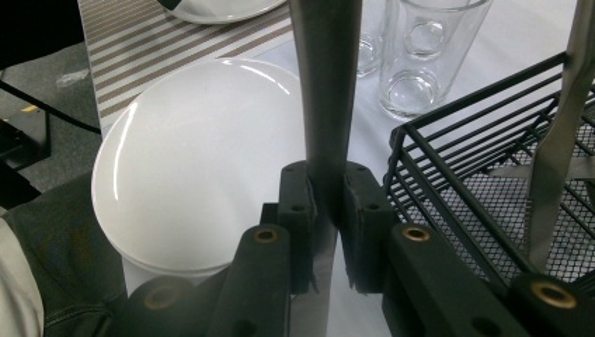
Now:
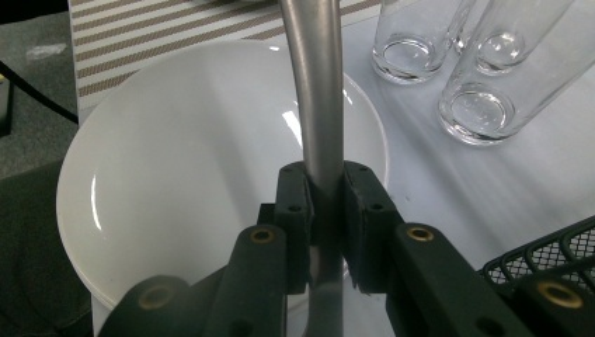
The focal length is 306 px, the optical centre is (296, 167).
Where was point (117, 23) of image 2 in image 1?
[124, 54]
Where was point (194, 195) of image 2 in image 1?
[189, 183]
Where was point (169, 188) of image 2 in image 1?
[170, 179]
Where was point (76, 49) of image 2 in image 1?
[95, 81]
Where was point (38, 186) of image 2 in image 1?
[78, 191]
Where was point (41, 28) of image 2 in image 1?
[66, 58]
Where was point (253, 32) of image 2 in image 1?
[231, 49]
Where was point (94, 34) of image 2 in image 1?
[108, 66]
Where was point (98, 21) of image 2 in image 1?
[110, 55]
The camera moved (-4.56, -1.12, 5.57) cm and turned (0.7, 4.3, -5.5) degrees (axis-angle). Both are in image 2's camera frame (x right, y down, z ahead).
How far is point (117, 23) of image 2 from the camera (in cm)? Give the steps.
In image 1: (124, 54)
Lens distortion: small
Without the rotation = (124, 54) rotated by (-0.7, -4.3, 5.5) degrees = (106, 36)
Disparity in y = 36 - 23 = 13 px
Pixels from centre = 36 - 167 = -131 px
Depth = (focal length · move down - pixels from centre · move ahead) / disparity = (306 · (-1.12) - (-131) · 5.57) / 13 = (-342.72 - (-729.67)) / 13 = 386.95 / 13 = 29.8 cm
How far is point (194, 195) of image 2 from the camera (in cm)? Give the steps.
In image 1: (189, 183)
Lens distortion: small
Without the rotation = (189, 183) rotated by (-0.7, -4.3, 5.5) degrees = (161, 176)
Disparity in x = 161 - 194 = -33 px
Pixels from centre = 161 - 296 = -135 px
Depth = (focal length · move right - pixels from centre · move ahead) / disparity = (306 · (-4.56) - (-135) · 5.57) / (-33) = (-1395.36 - (-751.95)) / (-33) = -643.41 / (-33) = 19.5 cm
